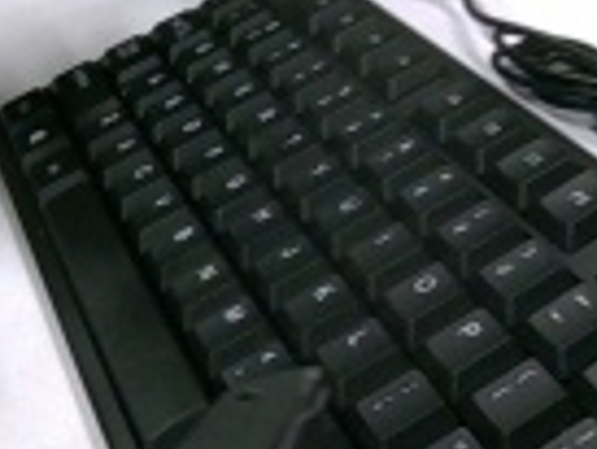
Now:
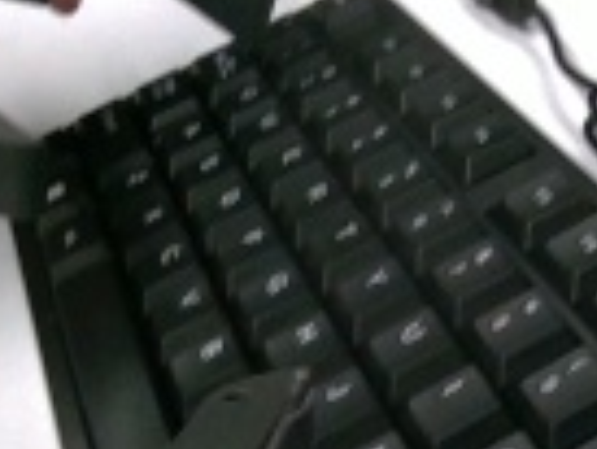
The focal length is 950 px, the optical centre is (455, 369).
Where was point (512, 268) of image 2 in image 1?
[430, 152]
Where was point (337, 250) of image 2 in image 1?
[286, 154]
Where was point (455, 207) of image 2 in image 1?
[383, 114]
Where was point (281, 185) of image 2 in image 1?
[236, 112]
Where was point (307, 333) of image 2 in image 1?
[263, 215]
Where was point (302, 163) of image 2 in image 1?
[253, 94]
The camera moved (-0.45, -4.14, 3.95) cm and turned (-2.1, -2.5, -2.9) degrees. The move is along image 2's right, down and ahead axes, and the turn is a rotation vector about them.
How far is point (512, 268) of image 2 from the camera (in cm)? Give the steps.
Match in image 1: (430, 152)
Lens distortion: small
Corrected for the turn = (430, 152) rotated by (2.1, 2.5, 2.9) degrees = (483, 115)
Disparity in y = 115 − 268 = -153 px
Pixels from centre = 115 − 369 = -254 px
Depth = (focal length × move down − pixels from centre × move ahead) / disparity = (950 × (-4.14) − (-254) × 3.95) / (-153) = (-3933 − (-1003.3)) / (-153) = -2929.7 / (-153) = 19.1 cm
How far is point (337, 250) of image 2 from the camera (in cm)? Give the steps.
Match in image 1: (286, 154)
Lens distortion: small
Corrected for the turn = (286, 154) rotated by (2.1, 2.5, 2.9) degrees = (339, 111)
Disparity in y = 111 − 250 = -139 px
Pixels from centre = 111 − 369 = -258 px
Depth = (focal length × move down − pixels from centre × move ahead) / disparity = (950 × (-4.14) − (-258) × 3.95) / (-139) = (-3933 − (-1019.1)) / (-139) = -2913.9 / (-139) = 21.0 cm
